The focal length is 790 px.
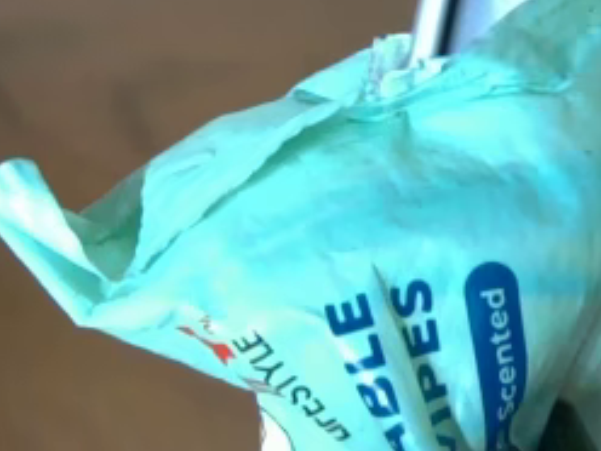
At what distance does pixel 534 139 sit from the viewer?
79 millimetres

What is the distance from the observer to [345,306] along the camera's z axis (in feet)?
0.237

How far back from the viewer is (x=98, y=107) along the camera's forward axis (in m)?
0.381

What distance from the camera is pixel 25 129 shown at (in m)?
0.387

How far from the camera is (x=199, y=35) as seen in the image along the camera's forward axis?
38.3 cm

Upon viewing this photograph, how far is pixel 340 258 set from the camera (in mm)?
73

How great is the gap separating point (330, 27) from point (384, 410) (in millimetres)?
312

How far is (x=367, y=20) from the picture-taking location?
1.182 ft

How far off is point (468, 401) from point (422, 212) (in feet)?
0.060

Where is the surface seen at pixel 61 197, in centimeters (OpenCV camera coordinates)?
(-10.0, -1.3, 36.6)

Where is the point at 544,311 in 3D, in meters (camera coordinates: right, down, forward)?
(0.024, 0.008, 0.074)

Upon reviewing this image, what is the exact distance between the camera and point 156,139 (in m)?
0.364

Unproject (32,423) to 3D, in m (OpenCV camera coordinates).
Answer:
(-0.099, 0.075, 0.326)

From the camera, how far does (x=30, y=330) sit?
0.343 meters
